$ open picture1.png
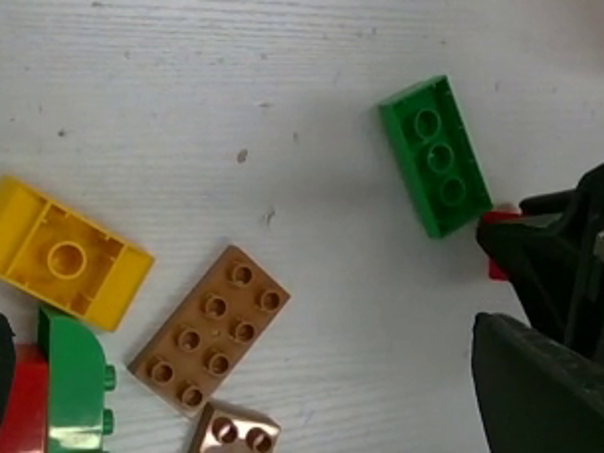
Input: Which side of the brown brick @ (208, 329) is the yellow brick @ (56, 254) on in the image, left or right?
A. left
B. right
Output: A
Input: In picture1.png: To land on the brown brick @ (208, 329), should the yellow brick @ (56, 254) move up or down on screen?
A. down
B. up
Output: A
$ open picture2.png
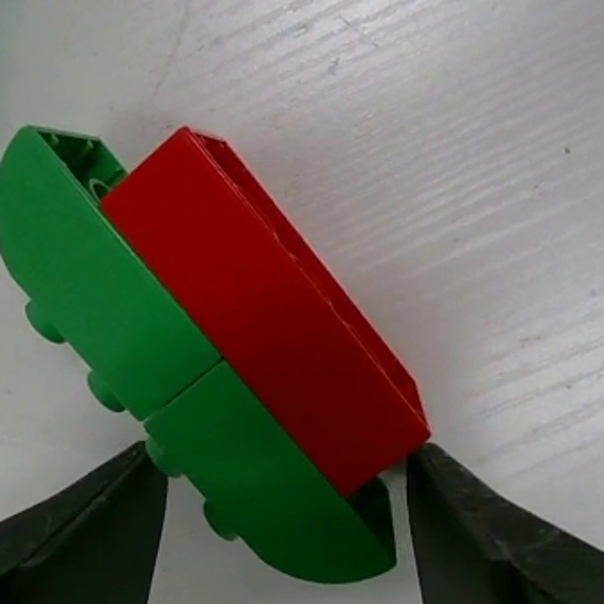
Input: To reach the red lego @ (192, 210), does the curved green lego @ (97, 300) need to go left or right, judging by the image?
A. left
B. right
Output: B
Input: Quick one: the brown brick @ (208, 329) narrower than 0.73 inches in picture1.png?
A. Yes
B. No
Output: B
